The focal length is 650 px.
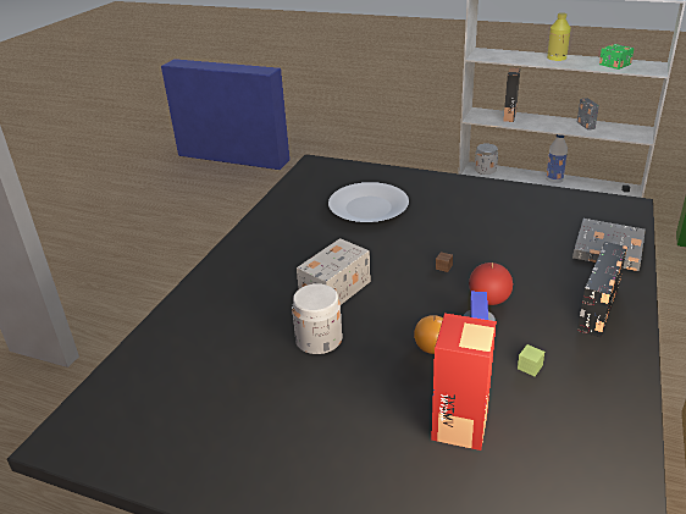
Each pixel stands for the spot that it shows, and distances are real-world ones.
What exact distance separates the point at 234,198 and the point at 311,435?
2.066m

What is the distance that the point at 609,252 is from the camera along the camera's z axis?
115.5cm

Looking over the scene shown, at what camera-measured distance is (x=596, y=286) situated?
3.530 ft

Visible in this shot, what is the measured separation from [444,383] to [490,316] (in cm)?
22.4

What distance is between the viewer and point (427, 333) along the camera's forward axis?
106.6 centimetres

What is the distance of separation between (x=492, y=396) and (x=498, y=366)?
6.6cm

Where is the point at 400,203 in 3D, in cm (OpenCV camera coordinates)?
(13.4, -12.5, 149.4)

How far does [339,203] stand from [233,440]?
0.686 metres

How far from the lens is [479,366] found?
847 mm

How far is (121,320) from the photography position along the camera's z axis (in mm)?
2246

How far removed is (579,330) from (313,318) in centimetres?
46.1

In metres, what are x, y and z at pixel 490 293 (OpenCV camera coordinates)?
(0.262, 0.065, 1.155)

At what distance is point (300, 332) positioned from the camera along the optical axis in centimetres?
109.1

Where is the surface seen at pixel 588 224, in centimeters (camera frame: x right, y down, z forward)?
(52.3, -7.0, 136.8)

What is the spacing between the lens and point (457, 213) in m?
1.472

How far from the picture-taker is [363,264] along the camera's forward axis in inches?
48.44

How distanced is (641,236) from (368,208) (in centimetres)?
58.8

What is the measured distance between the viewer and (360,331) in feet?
3.789
